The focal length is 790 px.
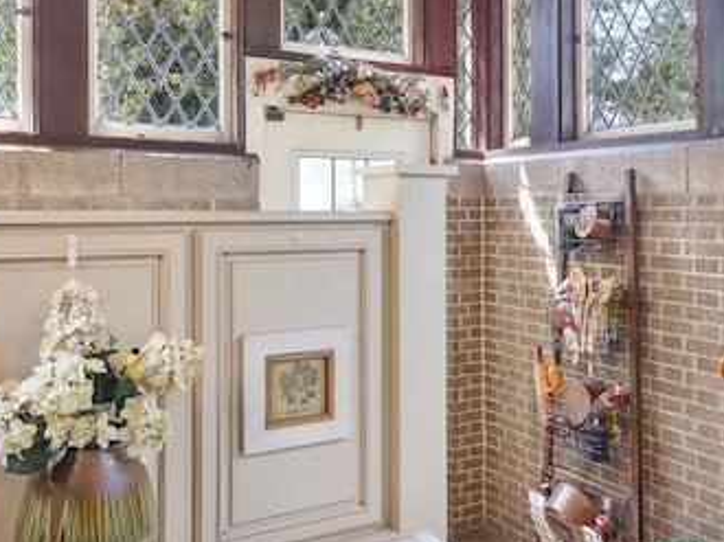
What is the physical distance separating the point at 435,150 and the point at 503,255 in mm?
653

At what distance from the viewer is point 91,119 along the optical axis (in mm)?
3231

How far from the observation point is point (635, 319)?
3254 mm

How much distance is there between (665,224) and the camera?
3.15 metres

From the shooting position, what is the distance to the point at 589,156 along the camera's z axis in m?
3.48

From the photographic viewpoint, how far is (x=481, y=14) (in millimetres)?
4197

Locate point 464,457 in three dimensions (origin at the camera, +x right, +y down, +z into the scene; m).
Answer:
(0.54, 0.98, 4.25)

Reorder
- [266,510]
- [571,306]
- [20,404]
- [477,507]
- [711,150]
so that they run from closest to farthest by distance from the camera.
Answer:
1. [20,404]
2. [266,510]
3. [711,150]
4. [571,306]
5. [477,507]

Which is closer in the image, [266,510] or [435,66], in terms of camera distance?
[266,510]

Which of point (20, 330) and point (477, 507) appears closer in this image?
point (20, 330)

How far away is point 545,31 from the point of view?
376 cm

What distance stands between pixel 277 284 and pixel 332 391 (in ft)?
0.93

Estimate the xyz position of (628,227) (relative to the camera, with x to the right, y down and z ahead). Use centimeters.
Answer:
(112, -19, 326)

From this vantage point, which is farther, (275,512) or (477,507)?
(477,507)

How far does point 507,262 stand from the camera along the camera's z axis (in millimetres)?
4049

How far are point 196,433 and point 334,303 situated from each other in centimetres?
41

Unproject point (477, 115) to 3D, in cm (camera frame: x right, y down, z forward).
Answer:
(63, -86, 423)

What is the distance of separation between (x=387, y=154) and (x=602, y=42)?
45.7 inches

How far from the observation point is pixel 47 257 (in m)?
1.52

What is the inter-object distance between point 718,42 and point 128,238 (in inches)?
93.9

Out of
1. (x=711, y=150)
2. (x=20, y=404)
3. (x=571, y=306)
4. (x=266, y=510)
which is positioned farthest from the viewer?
(x=571, y=306)

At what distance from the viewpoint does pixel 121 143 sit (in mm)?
3288

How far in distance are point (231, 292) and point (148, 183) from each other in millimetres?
1751
